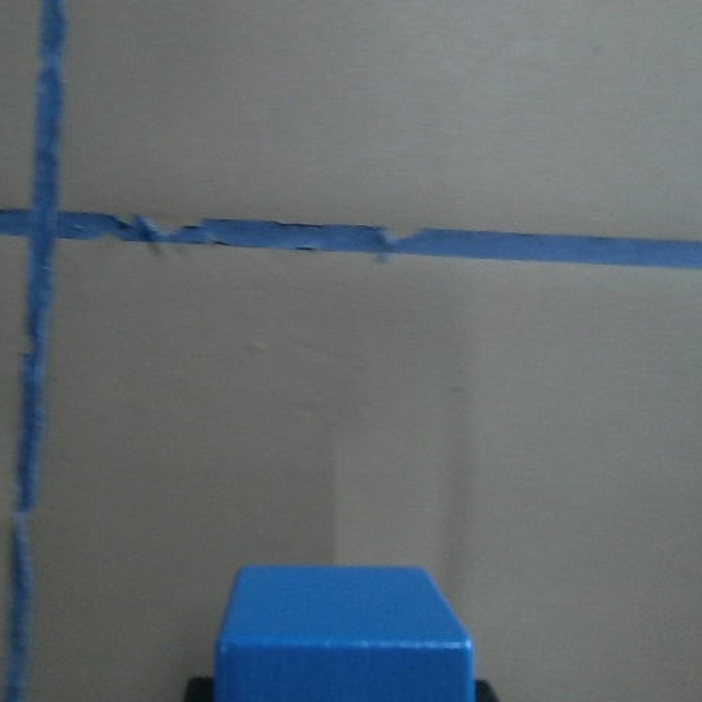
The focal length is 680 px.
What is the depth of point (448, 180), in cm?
24.9
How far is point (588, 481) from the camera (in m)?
0.242
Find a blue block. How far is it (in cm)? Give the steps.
Position in the image: (312, 632)
Opposite edges: (220, 633), (467, 633)
Size in the image = 467 - 220 = 247 px
True size ≈ 5.2 cm
Distance from the camera = focal length * true size / size in the image = 680 * 5.2 / 247 = 14.3 cm
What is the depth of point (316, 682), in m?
0.137
